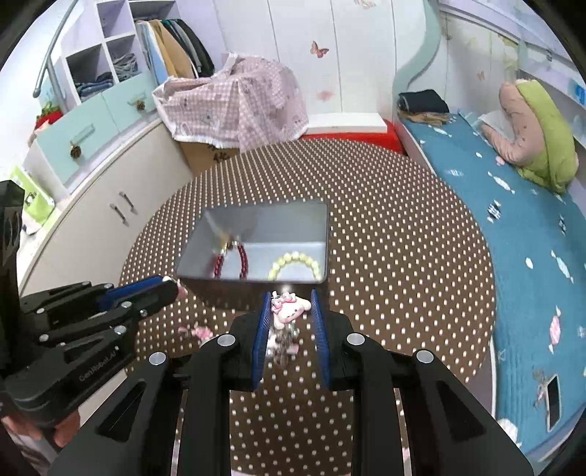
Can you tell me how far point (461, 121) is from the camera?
108.2cm

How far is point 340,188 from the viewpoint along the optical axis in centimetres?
34.4

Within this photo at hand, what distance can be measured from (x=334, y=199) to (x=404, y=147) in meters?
1.248

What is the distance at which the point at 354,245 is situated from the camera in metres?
0.266

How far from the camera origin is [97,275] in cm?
61.9

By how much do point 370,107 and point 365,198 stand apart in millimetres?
1462

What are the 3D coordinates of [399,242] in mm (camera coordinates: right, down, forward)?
(136, -2, 257)

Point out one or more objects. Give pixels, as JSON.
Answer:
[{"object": "blue sheet", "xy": [513, 234]}]

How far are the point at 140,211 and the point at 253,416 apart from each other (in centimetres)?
96.3

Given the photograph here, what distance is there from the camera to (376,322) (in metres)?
0.202

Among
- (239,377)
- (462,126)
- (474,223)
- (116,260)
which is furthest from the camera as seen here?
(462,126)

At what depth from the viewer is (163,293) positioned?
0.145m

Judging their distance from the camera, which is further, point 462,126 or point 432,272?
point 462,126

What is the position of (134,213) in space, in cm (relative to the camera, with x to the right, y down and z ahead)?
(-65.8, -13.0, 80.4)

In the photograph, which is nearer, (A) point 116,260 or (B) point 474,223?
(B) point 474,223

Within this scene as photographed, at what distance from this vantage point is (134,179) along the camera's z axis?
784mm

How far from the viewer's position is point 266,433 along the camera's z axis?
0.148m

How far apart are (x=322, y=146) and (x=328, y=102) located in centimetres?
125.9
